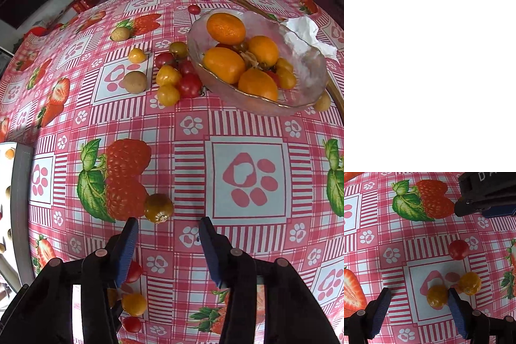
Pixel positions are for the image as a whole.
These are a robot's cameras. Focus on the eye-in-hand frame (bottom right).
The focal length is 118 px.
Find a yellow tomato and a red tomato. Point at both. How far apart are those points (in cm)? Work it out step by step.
Yellow tomato: pixel (437, 296), depth ≈ 11.1 cm
Red tomato: pixel (458, 249), depth ≈ 11.8 cm
Difference across the image ≈ 5.2 cm
Depth difference = 11.8 - 11.1 = 0.7 cm
Total distance = √(difference across the image² + depth difference²) = √(5.2² + 0.7²) = 5.2 cm
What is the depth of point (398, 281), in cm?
12.6
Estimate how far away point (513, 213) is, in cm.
9.7
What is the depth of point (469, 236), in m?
0.14
